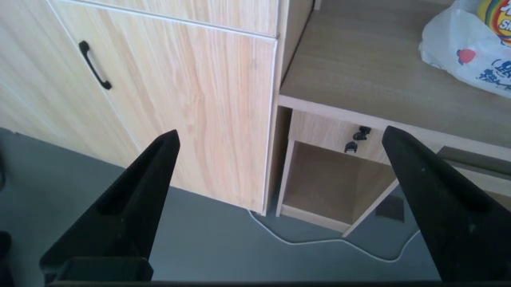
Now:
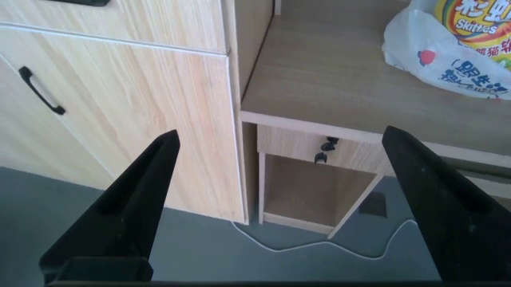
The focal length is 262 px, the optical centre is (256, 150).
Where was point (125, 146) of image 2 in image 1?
[161, 124]
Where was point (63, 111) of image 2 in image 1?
[110, 86]
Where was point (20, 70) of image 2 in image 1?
[80, 44]
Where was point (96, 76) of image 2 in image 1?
[148, 53]
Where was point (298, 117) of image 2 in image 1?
[334, 105]
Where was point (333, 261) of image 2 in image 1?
[346, 259]
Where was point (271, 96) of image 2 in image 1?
[309, 84]
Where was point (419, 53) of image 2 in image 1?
[458, 51]
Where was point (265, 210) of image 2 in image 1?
[284, 202]
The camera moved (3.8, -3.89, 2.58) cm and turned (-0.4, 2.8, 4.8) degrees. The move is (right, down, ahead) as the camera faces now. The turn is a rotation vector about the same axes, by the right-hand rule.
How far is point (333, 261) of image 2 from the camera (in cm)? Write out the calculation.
In image 1: (346, 259)
Lens distortion: small
Without the rotation = (346, 259) rotated by (0.4, -2.8, -4.8) degrees = (340, 248)
Parallax in y = 248 - 261 = -13 px
Pixels from centre = 248 - 150 = 98 px
Depth = (focal length * move down - pixels from centre * move ahead) / parallax = (262 * (-3.89) - 98 * 2.58) / (-13) = (-1019.18 - 252.84) / (-13) = -1272.02 / (-13) = 97.8 cm
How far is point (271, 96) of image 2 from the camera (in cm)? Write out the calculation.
In image 1: (309, 84)
Lens distortion: small
Without the rotation = (309, 84) rotated by (0.4, -2.8, -4.8) degrees = (290, 79)
Parallax in x = 290 - 271 = 19 px
Pixels from centre = 290 - 256 = 34 px
Depth = (focal length * move right - pixels from centre * move ahead) / parallax = (262 * 3.8 - 34 * 2.58) / 19 = (995.6 - 87.72) / 19 = 907.88 / 19 = 47.8 cm
